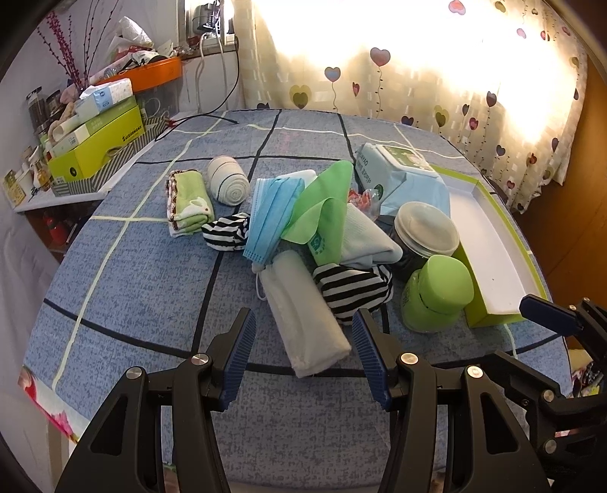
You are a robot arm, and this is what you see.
Between the green folded towel at (188,203) and the heart-print curtain at (417,87), the one that lies farther from the camera is the heart-print curtain.
distance from the green folded towel at (188,203) to the blue face mask at (271,216) is roughly 5 in
Between the white bandage roll at (228,180) and the rolled white towel at (307,322), the one lying at greater depth is the white bandage roll.
Relative to the camera, the striped sock ball at (353,290) sits at a depth of 7 in.
The blue face mask at (271,216) has a depth from the camera of 8 in.
The z-distance from the camera to the pale folded cloth at (366,243) is 8 in.
From the look of it, the green cloth at (323,212) is 7 in from the camera.
